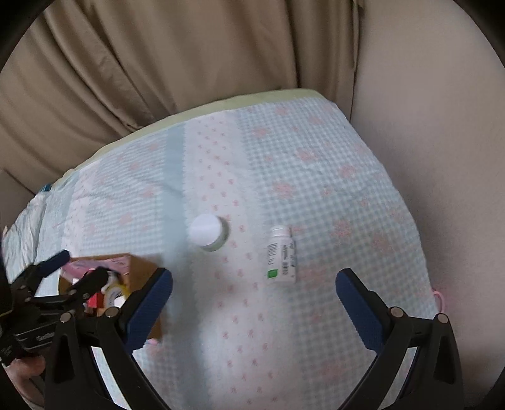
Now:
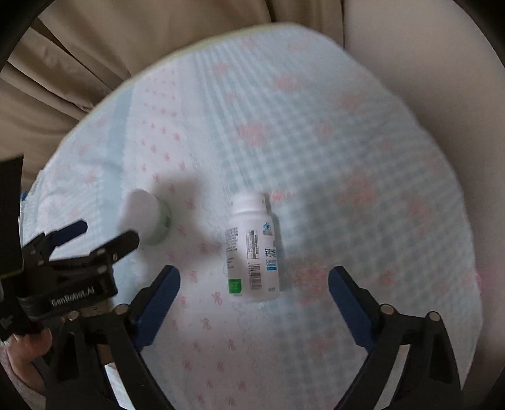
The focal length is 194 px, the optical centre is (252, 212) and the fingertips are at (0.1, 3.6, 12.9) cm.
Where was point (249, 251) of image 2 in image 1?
[282, 255]
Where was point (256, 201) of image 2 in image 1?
[286, 231]
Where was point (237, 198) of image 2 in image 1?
[275, 228]
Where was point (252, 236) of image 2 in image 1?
[284, 248]
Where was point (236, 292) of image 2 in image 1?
[273, 276]
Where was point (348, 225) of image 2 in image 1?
[334, 248]
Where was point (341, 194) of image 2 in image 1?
[332, 231]
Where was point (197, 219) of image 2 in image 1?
[246, 238]
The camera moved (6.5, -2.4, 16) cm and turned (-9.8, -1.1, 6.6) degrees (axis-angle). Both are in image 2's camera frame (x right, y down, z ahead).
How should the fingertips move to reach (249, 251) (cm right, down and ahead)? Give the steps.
In image 1: (282, 255)
Lens distortion: small
Corrected for the turn = (282, 255) rotated by (9.8, 1.1, -6.6) degrees = (288, 217)
Parallax in x = 288 - 249 = 39 px
Pixels from centre = 288 - 252 = 36 px
Depth = (focal length · move right - pixels from centre · move ahead) / parallax = (194 · 6.5 - 36 · 16) / 39 = (1261 - 576) / 39 = 685 / 39 = 17.6 cm
Right of the camera = (x - centre x) · depth / focal length = (249 - 252) · 17.6 / 194 = -0.3 cm
Down from the camera = (y - centre y) · depth / focal length = (251 - 212) · 17.6 / 194 = 3.5 cm
Offset = (right, down, depth) - fingertips = (-0.3, 3.5, 17.6) - (0.1, 3.6, 12.9) = (-0.4, -0.1, 4.7) cm
Is that point where the fingertips would close? no
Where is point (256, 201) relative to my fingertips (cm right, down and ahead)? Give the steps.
In image 1: (286, 231)
Lens distortion: small
Corrected for the turn = (286, 231) rotated by (9.8, 1.1, -6.6) degrees = (290, 194)
Parallax in x = 290 - 256 = 34 px
Pixels from centre = 290 - 252 = 38 px
Depth = (focal length · move right - pixels from centre · move ahead) / parallax = (194 · 6.5 - 38 · 16) / 34 = (1261 - 608) / 34 = 653 / 34 = 19.2 cm
Right of the camera = (x - centre x) · depth / focal length = (256 - 252) · 19.2 / 194 = 0.4 cm
Down from the camera = (y - centre y) · depth / focal length = (201 - 212) · 19.2 / 194 = -1.1 cm
Offset = (right, down, depth) - fingertips = (0.4, -1.1, 19.2) - (0.1, 3.6, 12.9) = (0.3, -4.7, 6.3) cm
Is that point where the fingertips would close? no
